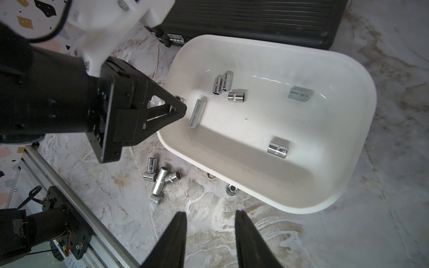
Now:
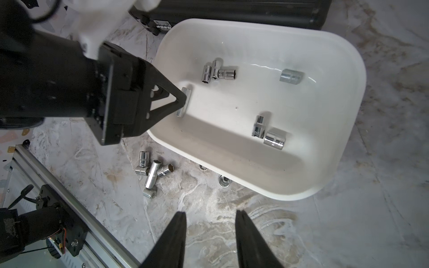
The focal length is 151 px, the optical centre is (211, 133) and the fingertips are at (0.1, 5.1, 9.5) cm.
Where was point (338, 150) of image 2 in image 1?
[347, 167]
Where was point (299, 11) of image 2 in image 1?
[309, 33]
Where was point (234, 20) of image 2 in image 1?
[246, 38]
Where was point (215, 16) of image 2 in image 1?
[227, 33]
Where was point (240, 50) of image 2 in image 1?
[250, 65]
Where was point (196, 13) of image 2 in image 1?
[210, 30]
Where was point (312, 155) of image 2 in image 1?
[321, 169]
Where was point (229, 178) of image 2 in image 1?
[236, 187]
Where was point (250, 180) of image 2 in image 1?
[257, 190]
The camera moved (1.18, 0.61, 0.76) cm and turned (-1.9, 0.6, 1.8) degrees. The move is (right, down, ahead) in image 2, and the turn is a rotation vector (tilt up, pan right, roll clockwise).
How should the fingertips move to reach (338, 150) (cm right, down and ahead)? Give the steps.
Same point in image 1: (347, 167)
Lens distortion: small
With the camera's turn undone = (347, 167) rotated by (1.9, -0.6, -1.8) degrees = (344, 157)
Disparity in y = 157 - 150 = 7 px, too small to triangulate
Depth by eye ≈ 13.8 cm
Right of the camera = (x - centre x) × depth / focal length = (338 - 211) × 13.8 / 151 = 11.6 cm
Down from the camera = (y - centre y) × depth / focal length = (150 - 133) × 13.8 / 151 = 1.6 cm
Offset = (right, down, depth) - fingertips = (11.6, 1.6, 13.8) - (0.1, 5.1, 9.5) = (11.5, -3.5, 4.3) cm
If I closed now, would that point be between the fingertips? no
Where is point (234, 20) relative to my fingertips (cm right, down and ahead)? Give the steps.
Same point in image 1: (246, 38)
Lens distortion: small, but non-square pixels can throw off triangulation
Depth by eye ≈ 18.9 cm
Right of the camera ≈ 2.9 cm
Down from the camera ≈ -13.1 cm
Offset = (right, down, depth) - fingertips = (2.9, -13.1, 18.9) - (0.1, 5.1, 9.5) = (2.8, -18.2, 9.4) cm
If I closed now, would that point be between the fingertips? no
